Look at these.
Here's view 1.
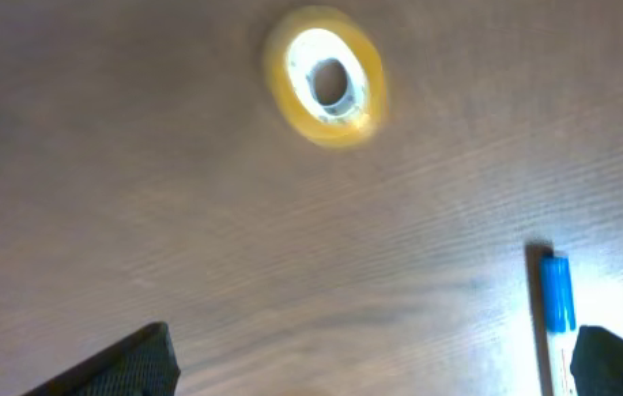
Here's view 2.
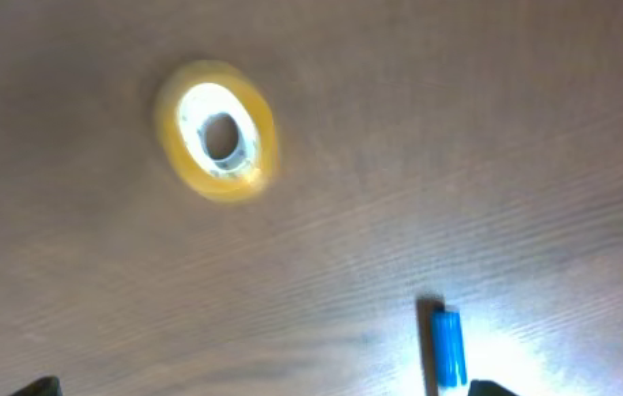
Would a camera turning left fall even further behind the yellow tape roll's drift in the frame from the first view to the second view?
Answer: no
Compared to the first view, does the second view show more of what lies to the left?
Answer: no
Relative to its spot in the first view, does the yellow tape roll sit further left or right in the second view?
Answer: left
